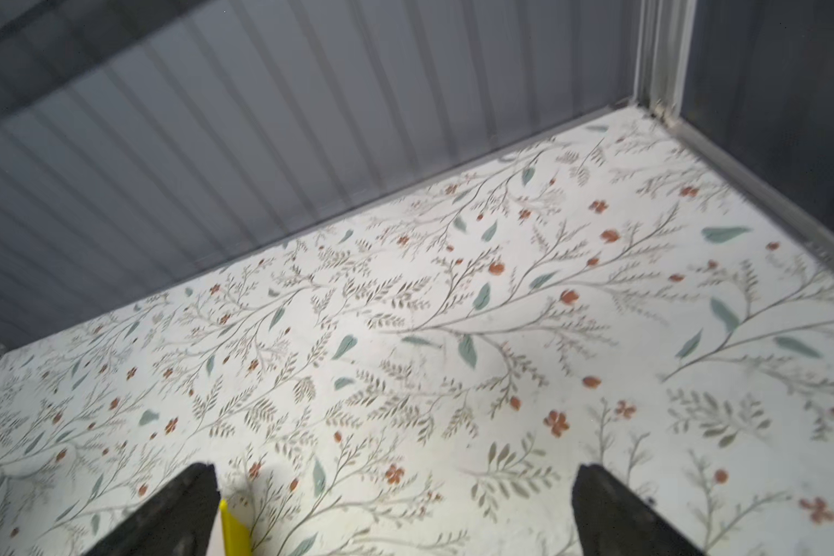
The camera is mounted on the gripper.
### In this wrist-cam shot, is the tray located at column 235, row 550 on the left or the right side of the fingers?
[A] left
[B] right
A

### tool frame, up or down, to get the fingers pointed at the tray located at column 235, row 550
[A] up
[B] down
B

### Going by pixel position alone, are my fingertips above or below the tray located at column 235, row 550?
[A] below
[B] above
B

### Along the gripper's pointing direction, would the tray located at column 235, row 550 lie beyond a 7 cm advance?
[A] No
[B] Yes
B

